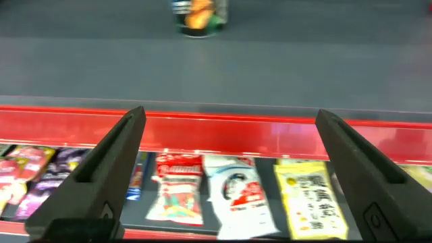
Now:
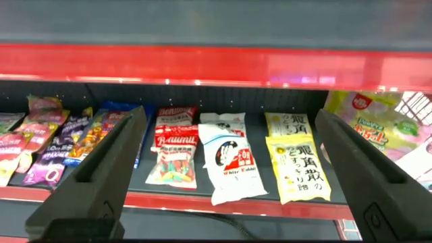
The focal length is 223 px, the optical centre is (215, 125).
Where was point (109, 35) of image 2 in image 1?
[106, 89]
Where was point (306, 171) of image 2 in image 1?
[320, 206]
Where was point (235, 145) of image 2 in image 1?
[243, 178]
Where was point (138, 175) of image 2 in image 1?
[139, 209]
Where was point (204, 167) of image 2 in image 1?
[209, 200]
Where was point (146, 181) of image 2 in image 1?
[148, 217]
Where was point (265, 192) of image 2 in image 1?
[276, 231]
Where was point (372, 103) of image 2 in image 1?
hidden
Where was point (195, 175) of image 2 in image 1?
[201, 210]
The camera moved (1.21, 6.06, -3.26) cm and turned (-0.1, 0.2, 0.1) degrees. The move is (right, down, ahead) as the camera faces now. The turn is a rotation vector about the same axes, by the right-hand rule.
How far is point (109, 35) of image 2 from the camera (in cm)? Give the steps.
Match in image 1: (106, 89)
Lens distortion: small
With the camera's turn undone = (106, 89) rotated by (0.1, -0.2, -0.1) degrees = (105, 89)
Disparity in y = 89 - 35 = 54 px
Pixels from centre = 89 - 125 = -36 px
Depth = (focal length × move down - pixels from centre × move ahead) / disparity = (223 × 6.06 - (-36) × (-3.26)) / 54 = (1351.38 - 117.36) / 54 = 1234.02 / 54 = 22.9 cm
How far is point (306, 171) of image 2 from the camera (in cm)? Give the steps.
Match in image 1: (320, 206)
Lens distortion: small
With the camera's turn undone = (320, 206) rotated by (0.1, -0.2, -0.1) degrees = (319, 205)
Disparity in y = 205 - 171 = 34 px
Pixels from centre = 205 - 125 = 80 px
Depth = (focal length × move down - pixels from centre × move ahead) / disparity = (223 × 6.06 - 80 × (-3.26)) / 34 = (1351.38 - (-260.8)) / 34 = 1612.18 / 34 = 47.4 cm
